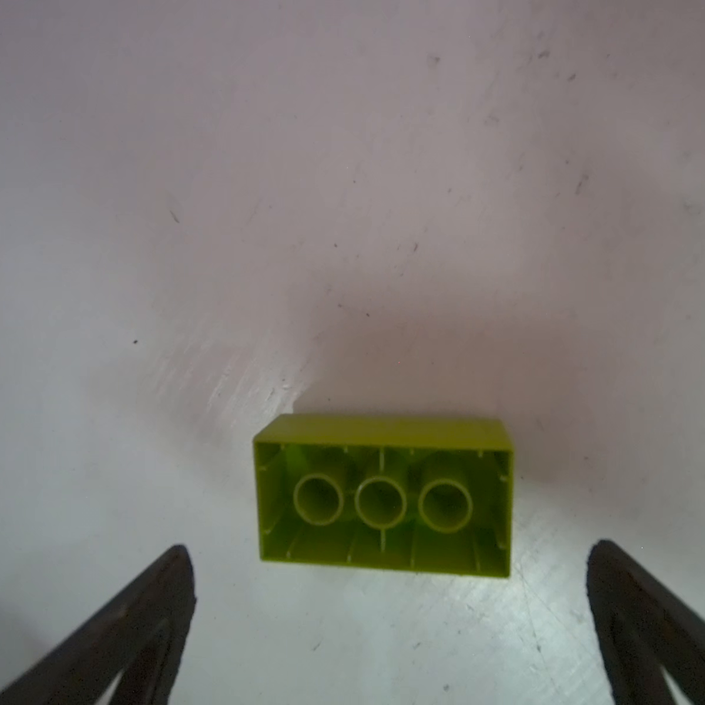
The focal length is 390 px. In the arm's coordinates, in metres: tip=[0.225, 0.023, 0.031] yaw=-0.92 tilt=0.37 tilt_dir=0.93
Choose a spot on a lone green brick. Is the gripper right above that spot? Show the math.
Lone green brick: at (383, 497)
Where the gripper would land: (383, 559)
Offset right in the picture ≈ 0.000 m
Offset up in the picture ≈ 0.013 m
Picture right, in the arm's axes = (cos(yaw), sin(yaw)) = (cos(-0.92), sin(-0.92)) = (0.606, -0.796)
Picture up, in the arm's axes = (-sin(yaw), cos(yaw)) = (0.796, 0.606)
Move = offset right × picture right + offset up × picture up = 0.000 × (0.606, -0.796) + 0.013 × (0.796, 0.606) = (0.010, 0.008) m
New position = tip + move = (0.225, 0.023) + (0.010, 0.008) = (0.235, 0.031) m
Distance to move = √(0.010² + 0.008²) = 0.013 m
Lined up (within 0.02 m)? 0.013 < 0.02, so yes
